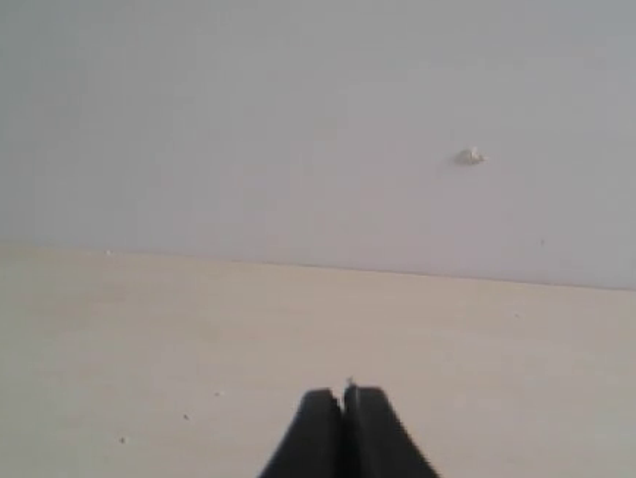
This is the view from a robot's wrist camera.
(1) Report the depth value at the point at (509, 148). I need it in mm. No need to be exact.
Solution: 661 mm
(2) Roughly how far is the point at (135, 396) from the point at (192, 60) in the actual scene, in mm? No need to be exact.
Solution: 299 mm
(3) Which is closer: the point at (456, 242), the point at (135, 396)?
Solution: the point at (135, 396)
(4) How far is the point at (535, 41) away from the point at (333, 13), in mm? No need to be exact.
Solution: 174 mm
